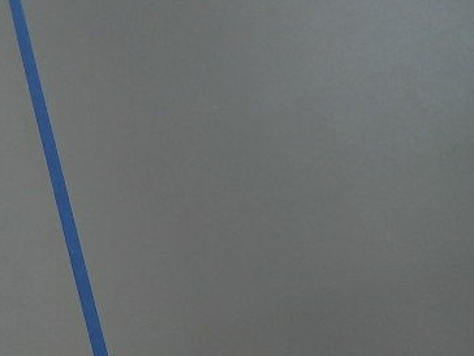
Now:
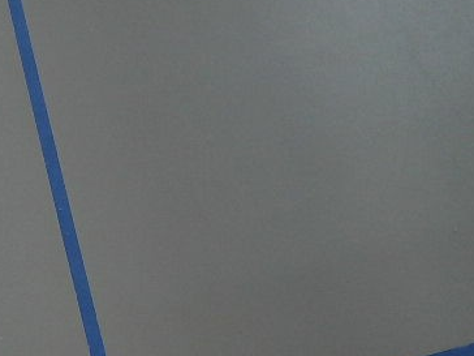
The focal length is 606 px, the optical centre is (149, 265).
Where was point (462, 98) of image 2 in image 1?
[460, 134]
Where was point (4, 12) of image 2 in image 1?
[17, 65]
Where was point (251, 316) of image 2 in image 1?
[258, 351]
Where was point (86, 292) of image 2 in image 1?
[98, 331]
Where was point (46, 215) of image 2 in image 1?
[59, 257]
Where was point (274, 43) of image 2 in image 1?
[274, 86]
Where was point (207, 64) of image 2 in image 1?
[211, 108]
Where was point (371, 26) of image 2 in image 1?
[369, 67]
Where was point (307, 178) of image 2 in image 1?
[310, 215]
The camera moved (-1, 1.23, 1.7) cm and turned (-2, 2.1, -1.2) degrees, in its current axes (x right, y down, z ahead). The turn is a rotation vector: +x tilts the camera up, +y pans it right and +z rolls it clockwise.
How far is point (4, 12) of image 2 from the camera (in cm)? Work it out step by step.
Same point in image 1: (17, 65)
Lens distortion: small
With the camera's turn undone = (17, 65) rotated by (2, -2.1, 1.2) degrees = (-4, 36)
Parallax in y = 36 - 12 = 24 px
Pixels from centre = 36 - 265 = -229 px
Depth = (focal length * move down - pixels from centre * move ahead) / parallax = (606 * 1.23 - (-229) * 1.7) / 24 = (745.38 - (-389.3)) / 24 = 1134.68 / 24 = 47.3 cm
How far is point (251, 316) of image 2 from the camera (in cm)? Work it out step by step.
Same point in image 1: (258, 351)
Lens distortion: small
With the camera's turn undone = (258, 351) rotated by (2, -2.1, 1.2) degrees = (233, 331)
Parallax in x = 233 - 251 = -18 px
Pixels from centre = 233 - 149 = 84 px
Depth = (focal length * move right - pixels from centre * move ahead) / parallax = (606 * (-1) - 84 * 1.7) / (-18) = (-606 - 142.8) / (-18) = -748.8 / (-18) = 41.6 cm
